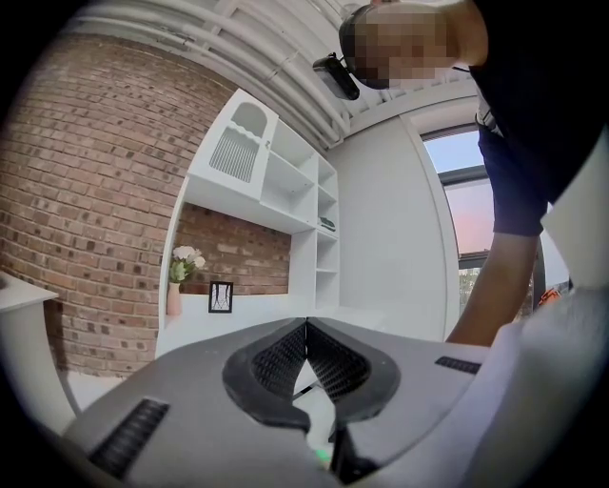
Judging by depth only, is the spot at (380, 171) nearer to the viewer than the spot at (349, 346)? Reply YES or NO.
NO
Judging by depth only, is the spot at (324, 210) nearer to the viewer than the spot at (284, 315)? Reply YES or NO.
NO
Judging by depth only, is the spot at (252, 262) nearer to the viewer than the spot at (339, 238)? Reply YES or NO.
YES
